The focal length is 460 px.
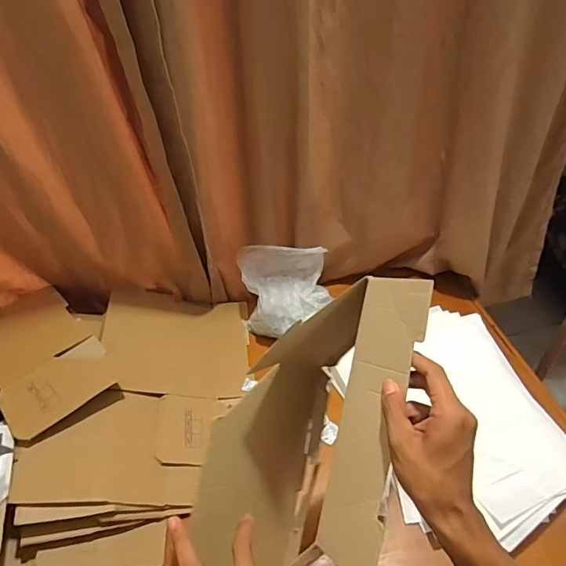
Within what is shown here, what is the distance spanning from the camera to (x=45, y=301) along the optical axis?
3.423ft

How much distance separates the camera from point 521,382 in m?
0.883

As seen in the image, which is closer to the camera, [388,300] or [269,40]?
[388,300]

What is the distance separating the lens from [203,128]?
2.560 ft

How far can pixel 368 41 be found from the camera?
74.1 centimetres

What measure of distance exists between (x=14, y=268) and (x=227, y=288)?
0.464m

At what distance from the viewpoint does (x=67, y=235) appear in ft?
2.942

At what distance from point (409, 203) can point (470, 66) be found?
29.2cm

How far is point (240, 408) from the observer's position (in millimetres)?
486

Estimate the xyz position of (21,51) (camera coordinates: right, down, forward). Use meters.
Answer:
(-0.365, -0.324, 0.638)

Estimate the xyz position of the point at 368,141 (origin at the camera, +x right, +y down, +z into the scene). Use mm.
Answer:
(160, -264, 853)

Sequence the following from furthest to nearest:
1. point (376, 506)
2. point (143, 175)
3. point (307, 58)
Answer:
point (143, 175), point (307, 58), point (376, 506)

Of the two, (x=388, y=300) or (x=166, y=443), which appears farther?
(x=166, y=443)

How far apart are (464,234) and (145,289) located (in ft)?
2.369

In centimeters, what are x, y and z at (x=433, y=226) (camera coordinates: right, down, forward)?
(33.9, -12.8, 103.1)

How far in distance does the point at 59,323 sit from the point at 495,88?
3.010 feet

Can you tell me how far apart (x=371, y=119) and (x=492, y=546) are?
68.8cm

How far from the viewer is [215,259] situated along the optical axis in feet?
3.263

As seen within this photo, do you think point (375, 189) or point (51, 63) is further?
point (375, 189)

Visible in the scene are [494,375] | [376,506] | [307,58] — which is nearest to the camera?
[376,506]

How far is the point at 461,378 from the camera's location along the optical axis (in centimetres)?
93.8

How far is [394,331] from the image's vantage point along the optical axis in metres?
0.440

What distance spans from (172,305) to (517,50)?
838 mm
